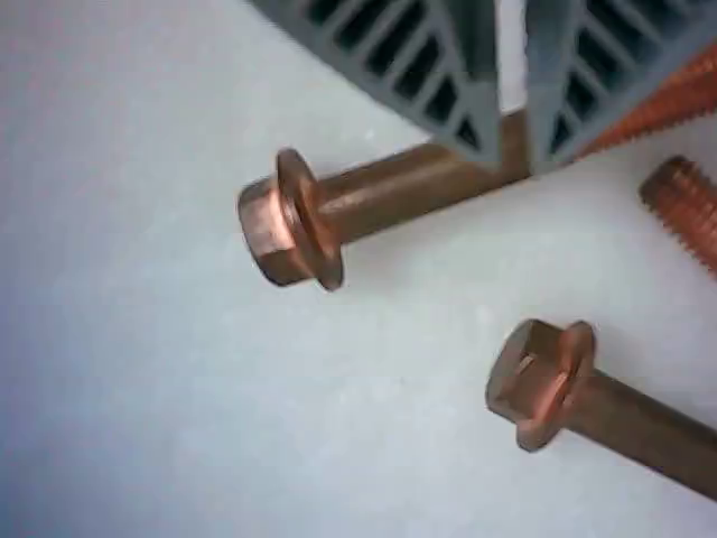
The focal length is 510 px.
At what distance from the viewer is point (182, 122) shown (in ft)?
0.574

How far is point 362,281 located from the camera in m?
0.167

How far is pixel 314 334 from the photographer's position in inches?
6.37

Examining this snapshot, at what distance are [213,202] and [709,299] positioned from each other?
17.2 cm

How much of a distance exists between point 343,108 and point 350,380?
9.4 cm

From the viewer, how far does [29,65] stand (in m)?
0.174

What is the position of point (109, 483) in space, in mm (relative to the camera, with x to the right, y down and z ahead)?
(-68, 64, 148)

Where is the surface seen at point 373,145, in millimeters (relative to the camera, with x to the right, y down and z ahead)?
(10, -41, 179)

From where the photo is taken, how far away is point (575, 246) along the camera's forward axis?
6.91 inches

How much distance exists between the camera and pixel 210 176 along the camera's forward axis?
17.1cm

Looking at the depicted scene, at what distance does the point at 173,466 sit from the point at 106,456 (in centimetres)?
1.9

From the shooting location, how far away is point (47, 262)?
6.31 inches

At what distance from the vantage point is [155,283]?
161 mm

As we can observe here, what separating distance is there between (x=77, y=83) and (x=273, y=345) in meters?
0.112

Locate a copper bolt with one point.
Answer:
(370, 195)
